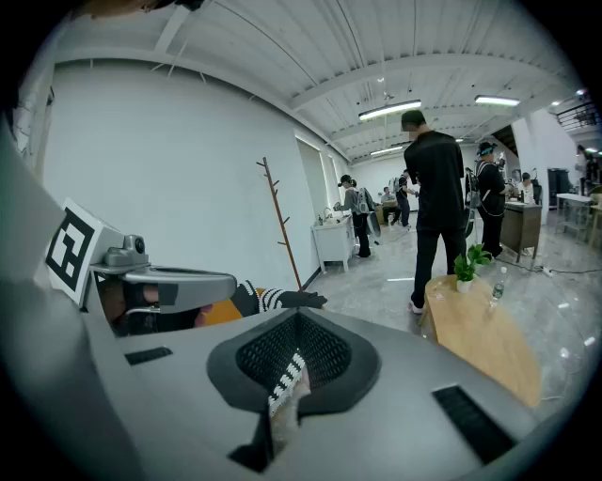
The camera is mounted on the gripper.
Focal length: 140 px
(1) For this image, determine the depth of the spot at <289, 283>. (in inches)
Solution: 67.1 in
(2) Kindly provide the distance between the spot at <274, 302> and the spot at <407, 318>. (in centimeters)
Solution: 121.2 cm
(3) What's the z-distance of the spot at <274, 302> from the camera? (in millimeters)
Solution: 1024 mm
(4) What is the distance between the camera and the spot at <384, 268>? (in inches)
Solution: 77.5 in
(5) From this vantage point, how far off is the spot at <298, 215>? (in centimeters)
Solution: 202.6 cm
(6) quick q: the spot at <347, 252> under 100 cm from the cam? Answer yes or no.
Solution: no
